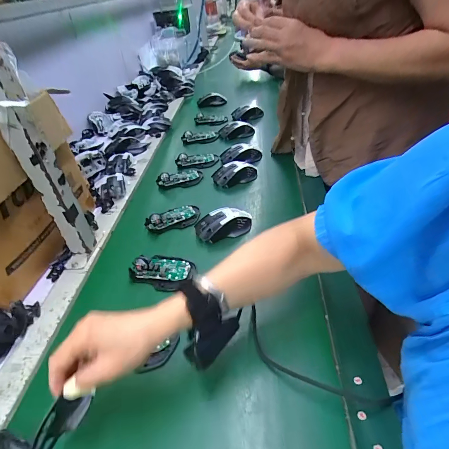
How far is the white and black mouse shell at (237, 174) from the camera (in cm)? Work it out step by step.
Edge pixels: (212, 179), (256, 167)
Actual size: about 11.3 cm
Size in the image = sqrt((256 - 212)^2 + (179 - 167)^2) = 46 px
Focal length: about 320 px
Depth = focal length * actual size / size in the image = 320 * 11.3 / 46 = 78.6 cm
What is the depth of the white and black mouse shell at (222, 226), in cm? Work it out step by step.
Edge pixels: (195, 231), (251, 217)
Actual size: about 11.4 cm
Size in the image = sqrt((251 - 195)^2 + (231 - 217)^2) = 58 px
Depth = focal length * actual size / size in the image = 320 * 11.4 / 58 = 62.9 cm
